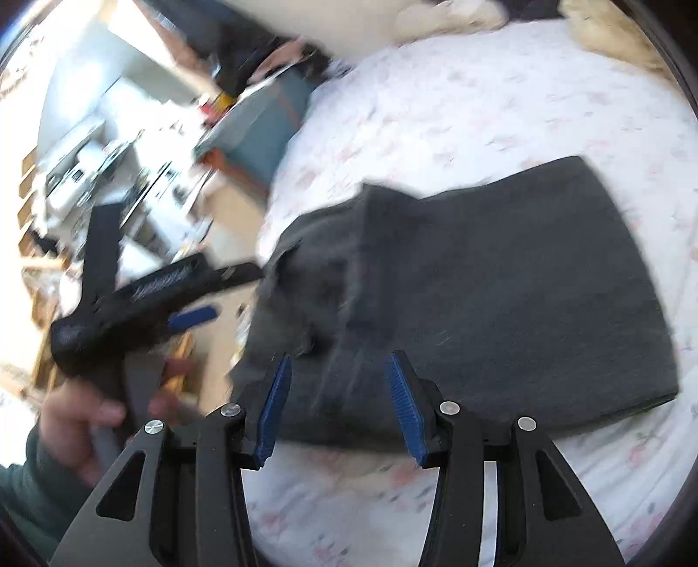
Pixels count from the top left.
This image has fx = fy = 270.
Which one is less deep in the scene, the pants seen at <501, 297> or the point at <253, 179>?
the pants seen at <501, 297>
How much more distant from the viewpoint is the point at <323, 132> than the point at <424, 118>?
~19.0 centimetres
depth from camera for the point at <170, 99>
~203.0 centimetres
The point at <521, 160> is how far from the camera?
~26.2 centimetres
